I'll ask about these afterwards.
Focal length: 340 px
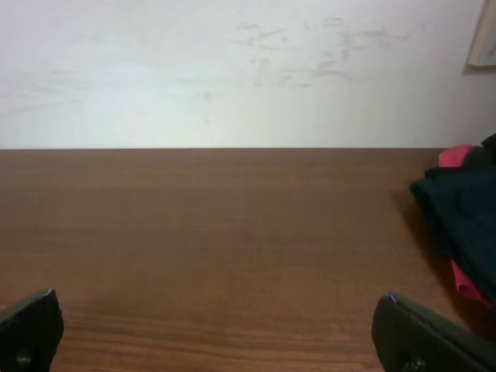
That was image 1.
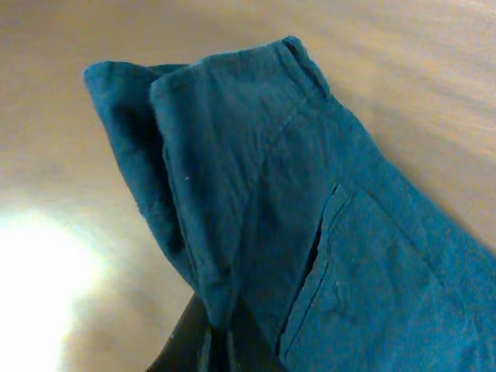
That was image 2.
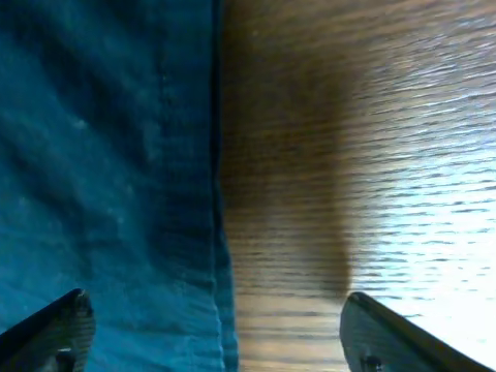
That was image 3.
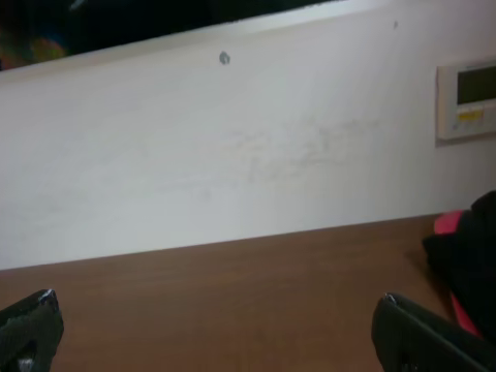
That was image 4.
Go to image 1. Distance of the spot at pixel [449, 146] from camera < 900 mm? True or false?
true
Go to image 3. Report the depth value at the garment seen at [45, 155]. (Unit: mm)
94 mm
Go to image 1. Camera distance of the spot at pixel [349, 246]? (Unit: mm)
387 mm
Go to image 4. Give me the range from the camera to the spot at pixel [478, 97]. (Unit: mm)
581 mm
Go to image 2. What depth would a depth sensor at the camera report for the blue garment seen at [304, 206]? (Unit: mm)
267 mm
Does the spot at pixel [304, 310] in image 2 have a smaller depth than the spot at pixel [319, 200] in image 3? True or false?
false
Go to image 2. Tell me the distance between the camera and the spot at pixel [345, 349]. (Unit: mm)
238 mm
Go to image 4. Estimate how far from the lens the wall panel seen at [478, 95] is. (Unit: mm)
580 mm
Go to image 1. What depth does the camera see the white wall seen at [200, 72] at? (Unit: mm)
562 mm
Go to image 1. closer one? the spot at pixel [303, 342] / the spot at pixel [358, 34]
the spot at pixel [303, 342]
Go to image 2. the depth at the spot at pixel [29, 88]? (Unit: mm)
375 mm
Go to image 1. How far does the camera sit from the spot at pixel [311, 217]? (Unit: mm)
435 mm
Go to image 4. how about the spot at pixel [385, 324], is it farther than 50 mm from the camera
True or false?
true
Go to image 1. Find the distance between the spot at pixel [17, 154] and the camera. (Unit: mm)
612 mm
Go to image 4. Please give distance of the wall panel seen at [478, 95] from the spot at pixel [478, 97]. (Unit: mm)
3 mm
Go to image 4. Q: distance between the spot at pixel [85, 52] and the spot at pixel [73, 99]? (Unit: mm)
86 mm
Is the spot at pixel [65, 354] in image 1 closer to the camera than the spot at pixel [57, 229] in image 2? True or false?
true
